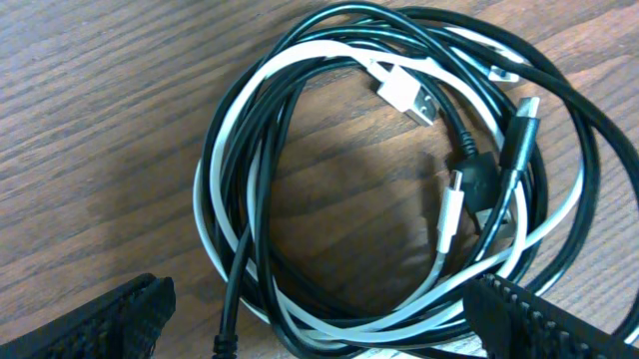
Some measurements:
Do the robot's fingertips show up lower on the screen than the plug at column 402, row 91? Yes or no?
Yes

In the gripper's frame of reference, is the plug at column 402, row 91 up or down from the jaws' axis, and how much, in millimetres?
up 48

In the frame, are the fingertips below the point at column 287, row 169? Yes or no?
Yes

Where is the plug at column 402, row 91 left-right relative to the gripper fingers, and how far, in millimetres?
right 32

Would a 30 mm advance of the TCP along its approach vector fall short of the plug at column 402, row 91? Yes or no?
Yes

